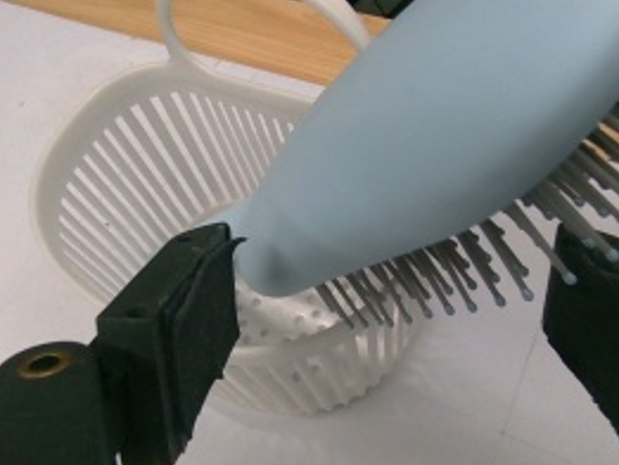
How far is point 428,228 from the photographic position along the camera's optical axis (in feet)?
0.274

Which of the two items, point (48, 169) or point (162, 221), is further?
point (162, 221)

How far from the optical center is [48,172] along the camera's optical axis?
0.618 ft

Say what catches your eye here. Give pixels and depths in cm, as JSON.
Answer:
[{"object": "pale blue hairbrush", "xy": [489, 115], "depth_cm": 6.9}, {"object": "white slatted basket", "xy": [126, 181], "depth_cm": 22.2}]

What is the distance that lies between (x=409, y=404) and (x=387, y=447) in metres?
0.019

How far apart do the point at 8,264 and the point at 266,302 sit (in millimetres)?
149

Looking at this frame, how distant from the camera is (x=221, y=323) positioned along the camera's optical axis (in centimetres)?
9.5

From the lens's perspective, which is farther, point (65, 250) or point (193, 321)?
point (65, 250)

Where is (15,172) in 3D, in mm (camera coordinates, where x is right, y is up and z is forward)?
(-178, 36, 327)

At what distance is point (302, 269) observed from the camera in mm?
105

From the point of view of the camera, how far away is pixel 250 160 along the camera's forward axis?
23.0 centimetres

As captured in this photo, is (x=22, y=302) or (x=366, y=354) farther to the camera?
(x=22, y=302)

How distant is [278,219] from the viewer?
0.304ft

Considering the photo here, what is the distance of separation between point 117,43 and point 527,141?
1.259 ft

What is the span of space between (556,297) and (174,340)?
0.068m

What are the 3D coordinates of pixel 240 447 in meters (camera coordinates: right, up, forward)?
(-0.028, -0.088, 0.211)

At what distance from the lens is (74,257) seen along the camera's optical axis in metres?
0.182

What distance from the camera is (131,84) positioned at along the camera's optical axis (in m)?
0.208
